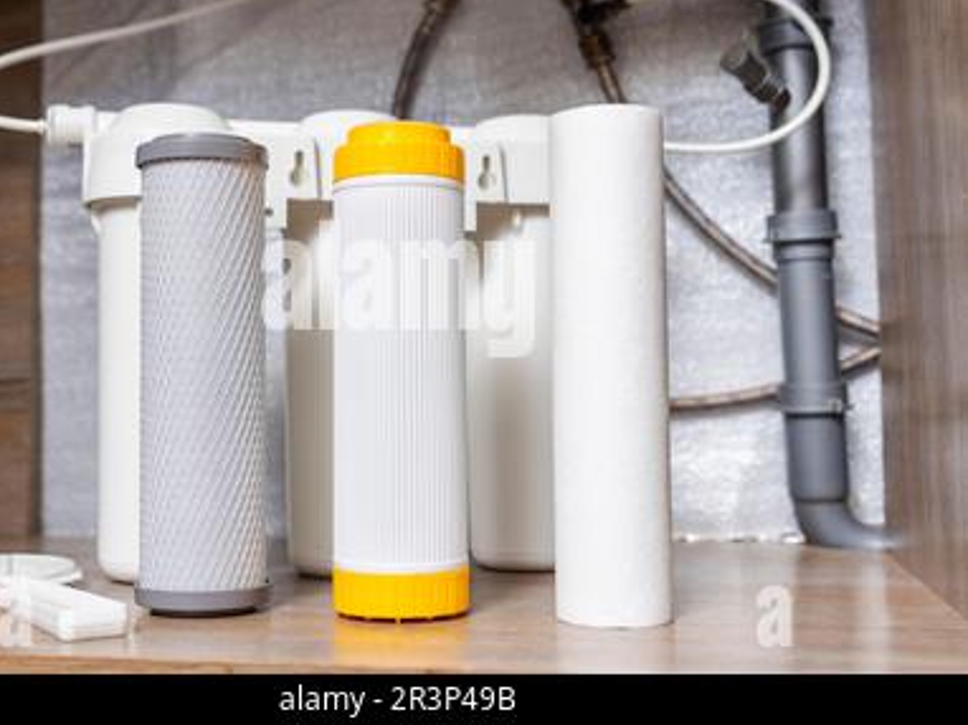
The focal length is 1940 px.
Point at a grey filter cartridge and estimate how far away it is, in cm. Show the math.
Position in the image: (203, 373)
Endpoints: (198, 135), (203, 612)
Size in the image = sqrt((203 - 198)**2 + (612 - 135)**2) = 477 px
Actual size ~ 24.2 cm
Depth = focal length * actual size / size in the image = 1940 * 24.2 / 477 = 98.4 cm
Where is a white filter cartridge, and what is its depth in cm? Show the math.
Position in the image: (611, 371)
Endpoints: (606, 107), (611, 624)
Size in the image = sqrt((611 - 606)**2 + (624 - 107)**2) = 517 px
Actual size ~ 25.6 cm
Depth = focal length * actual size / size in the image = 1940 * 25.6 / 517 = 96.1 cm
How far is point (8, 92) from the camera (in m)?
1.446
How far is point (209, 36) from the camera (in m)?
1.446
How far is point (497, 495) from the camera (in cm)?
113.4
